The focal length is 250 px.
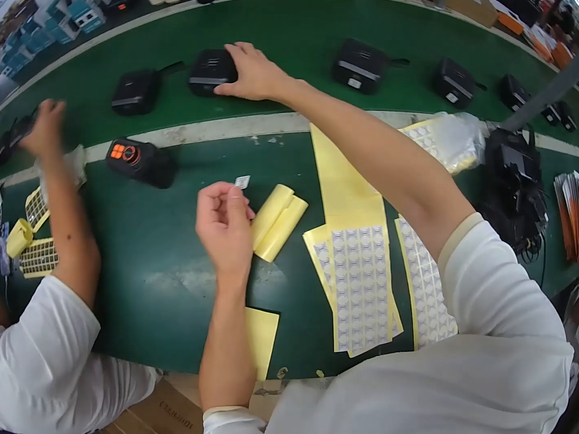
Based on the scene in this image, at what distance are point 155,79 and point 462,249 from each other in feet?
1.85

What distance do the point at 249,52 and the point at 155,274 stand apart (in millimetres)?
385

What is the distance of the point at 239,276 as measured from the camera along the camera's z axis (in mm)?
289

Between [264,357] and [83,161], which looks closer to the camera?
[264,357]

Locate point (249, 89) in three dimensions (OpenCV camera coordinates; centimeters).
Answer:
(-5.2, -18.0, 31.7)

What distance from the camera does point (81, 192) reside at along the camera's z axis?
0.37m

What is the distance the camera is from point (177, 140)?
38.7cm

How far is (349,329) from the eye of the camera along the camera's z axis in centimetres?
34.0

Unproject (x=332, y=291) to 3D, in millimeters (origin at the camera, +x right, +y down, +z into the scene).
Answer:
(65, 109, 351)

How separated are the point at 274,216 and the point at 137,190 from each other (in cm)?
25.2

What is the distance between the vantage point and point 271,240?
335 millimetres

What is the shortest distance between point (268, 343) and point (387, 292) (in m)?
0.19

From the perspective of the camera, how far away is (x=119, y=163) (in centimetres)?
29.6

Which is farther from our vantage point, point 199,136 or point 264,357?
point 199,136

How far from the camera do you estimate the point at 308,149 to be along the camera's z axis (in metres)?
0.38

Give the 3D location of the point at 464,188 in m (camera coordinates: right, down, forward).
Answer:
(0.390, -0.059, 0.447)

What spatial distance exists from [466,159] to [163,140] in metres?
0.54

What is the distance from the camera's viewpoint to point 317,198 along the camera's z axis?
0.37 m

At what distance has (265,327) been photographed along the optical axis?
0.34 metres

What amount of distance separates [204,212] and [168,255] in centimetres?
13.8

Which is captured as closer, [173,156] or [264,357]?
[264,357]
